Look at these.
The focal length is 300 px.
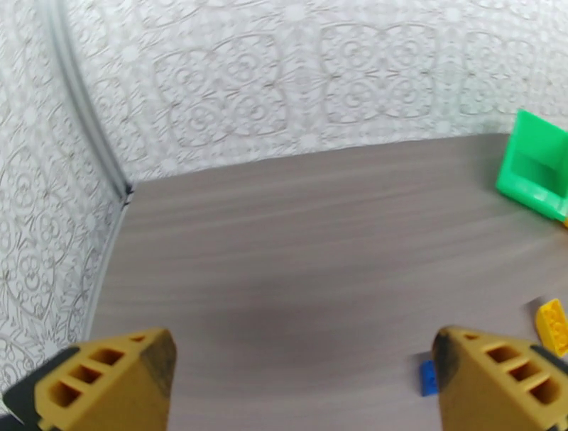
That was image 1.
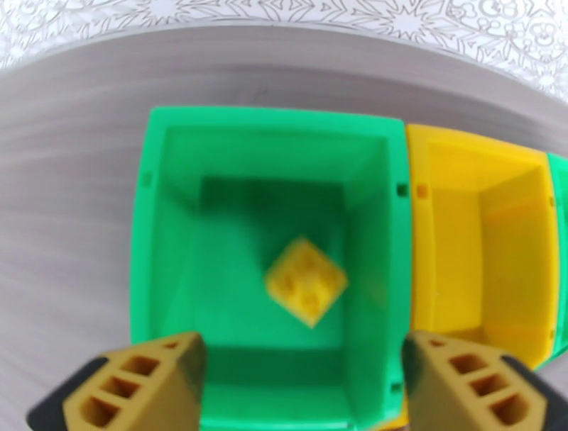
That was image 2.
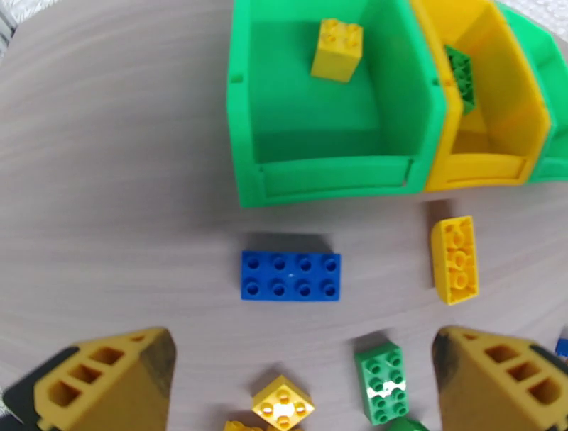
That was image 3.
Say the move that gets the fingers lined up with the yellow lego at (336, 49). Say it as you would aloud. Three centimetres right and ten centimetres up.
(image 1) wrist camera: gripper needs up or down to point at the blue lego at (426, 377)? Down.
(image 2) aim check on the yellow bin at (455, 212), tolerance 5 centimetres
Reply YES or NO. NO.
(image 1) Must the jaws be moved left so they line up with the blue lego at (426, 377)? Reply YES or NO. NO.
